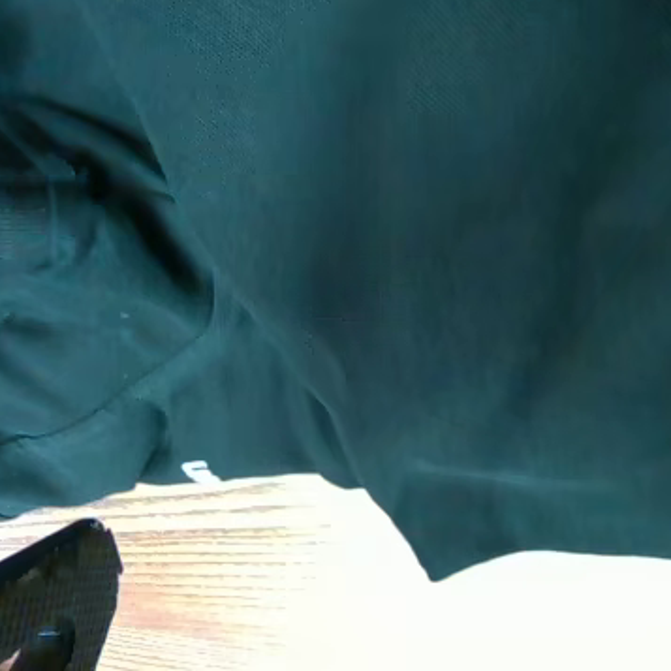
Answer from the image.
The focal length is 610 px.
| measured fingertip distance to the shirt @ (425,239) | 3.5 in |
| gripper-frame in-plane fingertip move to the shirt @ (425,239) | right: 0.2 in, then up: 1.0 in |
